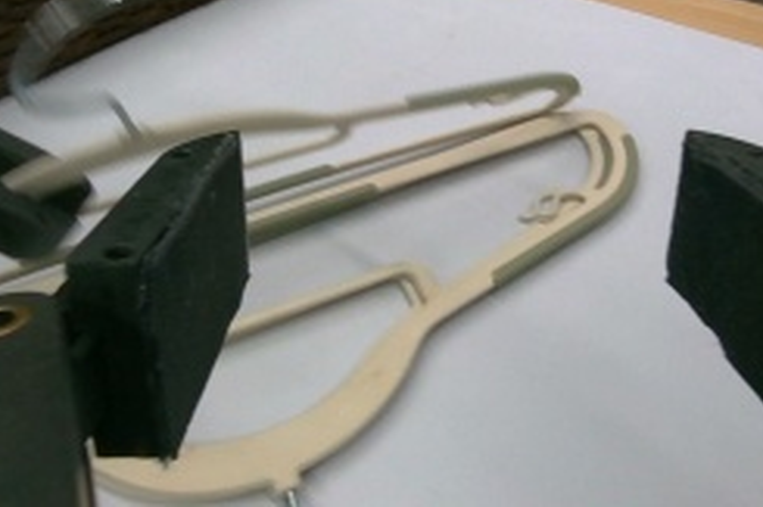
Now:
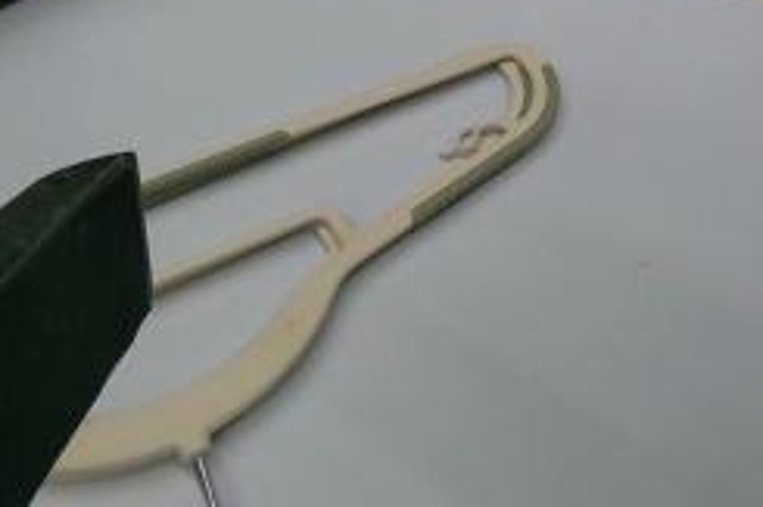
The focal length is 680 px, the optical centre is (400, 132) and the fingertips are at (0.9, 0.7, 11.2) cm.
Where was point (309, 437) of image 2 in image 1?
[392, 484]
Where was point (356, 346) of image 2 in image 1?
[437, 401]
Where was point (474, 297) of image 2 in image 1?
[551, 362]
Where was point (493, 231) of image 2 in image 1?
[570, 298]
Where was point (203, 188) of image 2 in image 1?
[294, 234]
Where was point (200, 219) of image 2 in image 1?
[291, 264]
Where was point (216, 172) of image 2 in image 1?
[306, 219]
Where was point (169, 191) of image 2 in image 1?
[263, 234]
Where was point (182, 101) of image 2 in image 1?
[276, 147]
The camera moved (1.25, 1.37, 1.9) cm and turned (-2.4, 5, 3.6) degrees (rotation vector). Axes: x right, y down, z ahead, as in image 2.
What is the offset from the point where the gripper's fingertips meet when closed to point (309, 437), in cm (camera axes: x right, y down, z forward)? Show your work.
Same point in image 1: (392, 484)
Lens distortion: small
Without the rotation = (392, 484) rotated by (2.4, -5, -3.6) degrees = (354, 451)
Shift in x = 354 - 309 = 45 px
Pixels from centre = 354 - 400 = -46 px
Depth = (focal length * move right - pixels from centre * move ahead) / shift = (680 * 1.25 - (-46) * 1.9) / 45 = (850 - (-87.4)) / 45 = 937.4 / 45 = 20.8 cm
Right of the camera = (x - centre x) * depth / focal length = (309 - 400) * 20.8 / 680 = -2.8 cm
Down from the camera = (y - centre y) * depth / focal length = (437 - 132) * 20.8 / 680 = 9.3 cm
From the fingertips = (right, down, depth) - fingertips = (-2.8, 9.3, 20.8) - (0.9, 0.7, 11.2) = (-3.7, 8.6, 9.6) cm
Would closing now pinch that exact spot? no
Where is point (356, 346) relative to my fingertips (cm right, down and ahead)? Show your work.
Same point in image 1: (437, 401)
Lens distortion: small
Without the rotation = (437, 401) rotated by (2.4, -5, -3.6) degrees = (393, 367)
Shift in x = 393 - 356 = 37 px
Pixels from centre = 393 - 400 = -7 px
Depth = (focal length * move right - pixels from centre * move ahead) / shift = (680 * 1.25 - (-7) * 1.9) / 37 = (850 - (-13.3)) / 37 = 863.3 / 37 = 23.3 cm
Right of the camera = (x - centre x) * depth / focal length = (356 - 400) * 23.3 / 680 = -1.5 cm
Down from the camera = (y - centre y) * depth / focal length = (346 - 132) * 23.3 / 680 = 7.3 cm
From the fingertips = (right, down, depth) - fingertips = (-1.5, 7.3, 23.3) - (0.9, 0.7, 11.2) = (-2.4, 6.6, 12.1) cm
Would closing now pinch that exact spot? no
